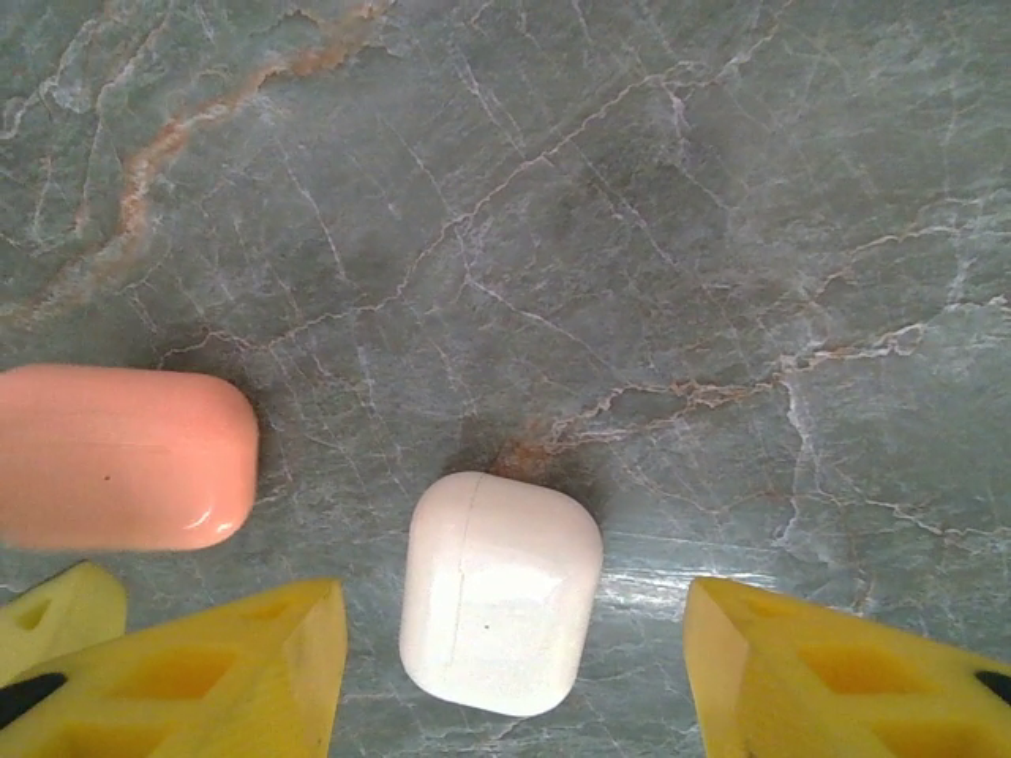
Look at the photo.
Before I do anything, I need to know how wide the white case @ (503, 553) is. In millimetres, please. 43 millimetres
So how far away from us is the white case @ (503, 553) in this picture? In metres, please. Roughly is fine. 0.13 metres
